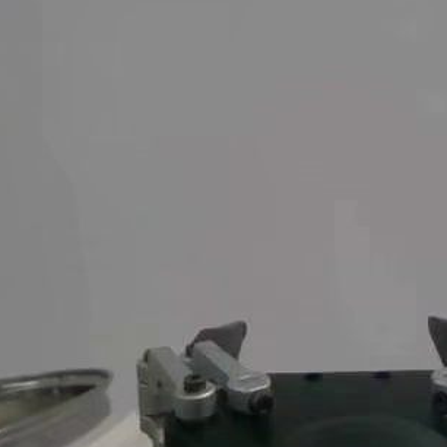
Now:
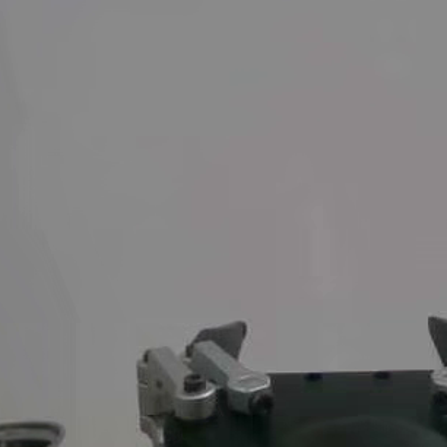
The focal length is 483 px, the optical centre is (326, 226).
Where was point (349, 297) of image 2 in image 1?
[381, 259]
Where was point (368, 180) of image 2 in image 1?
[399, 143]
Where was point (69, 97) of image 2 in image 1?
[102, 63]
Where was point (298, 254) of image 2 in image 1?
[330, 217]
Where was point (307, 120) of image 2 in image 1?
[337, 83]
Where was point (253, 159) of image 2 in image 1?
[284, 123]
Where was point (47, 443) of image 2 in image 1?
[97, 387]
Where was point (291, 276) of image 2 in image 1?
[323, 239]
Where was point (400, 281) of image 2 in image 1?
[432, 243]
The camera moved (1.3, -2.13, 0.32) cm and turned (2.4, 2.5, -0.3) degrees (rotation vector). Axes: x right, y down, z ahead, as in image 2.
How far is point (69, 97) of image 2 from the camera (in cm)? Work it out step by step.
In image 1: (102, 63)
Lens distortion: small
Without the rotation = (102, 63) rotated by (-2.4, -2.5, 0.3) degrees = (80, 81)
Shift in y = 81 - 97 = -16 px
Pixels from centre = 81 - 226 = -145 px
Depth = (focal length × move down - pixels from centre × move ahead) / shift = (483 × (-2.13) - (-145) × 0.32) / (-16) = (-1028.79 - (-46.4)) / (-16) = -982.39 / (-16) = 61.4 cm
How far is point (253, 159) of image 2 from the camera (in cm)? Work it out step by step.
In image 1: (284, 123)
Lens distortion: small
Without the rotation = (284, 123) rotated by (-2.4, -2.5, 0.3) degrees = (264, 143)
Shift in y = 143 - 159 = -16 px
Pixels from centre = 143 - 226 = -83 px
Depth = (focal length × move down - pixels from centre × move ahead) / shift = (483 × (-2.13) - (-83) × 0.32) / (-16) = (-1028.79 - (-26.56)) / (-16) = -1002.23 / (-16) = 62.6 cm
